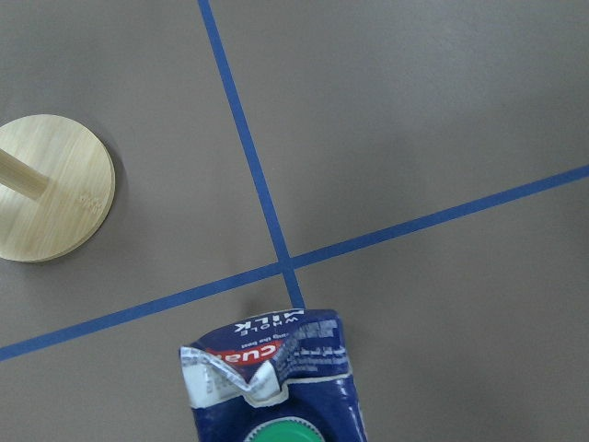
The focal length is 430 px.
quick q: the surface at (63, 386) farther from cam than the surface at (503, 102)? Return a boolean. False
Quick one: depth of the surface at (321, 47), in centimetres? No need to be exact. Reply in plain English. From the lens, the surface at (321, 47) is about 41 cm away.
How far is the surface at (253, 266) away from the surface at (63, 386), in centimetres? No need to be exact. Reply in plain English. The 3D distance between the surface at (253, 266) and the surface at (63, 386) comes to 18 cm.
Give the depth of the surface at (253, 266) relative to the camera. Give it in centimetres. No need to be exact. Reply in plain English. Relative to the camera, the surface at (253, 266) sits at a depth of 36 cm.
Could you work out the distance between the surface at (321, 47) and the surface at (57, 102), in centimetres? No need to be exact. Reply in plain English. The direct distance between the surface at (321, 47) and the surface at (57, 102) works out to 25 cm.
Find the distance between the surface at (572, 358) and the camera. Give it in centimetres. No need to be exact. Reply in plain English. The distance between the lens and the surface at (572, 358) is 35 cm.
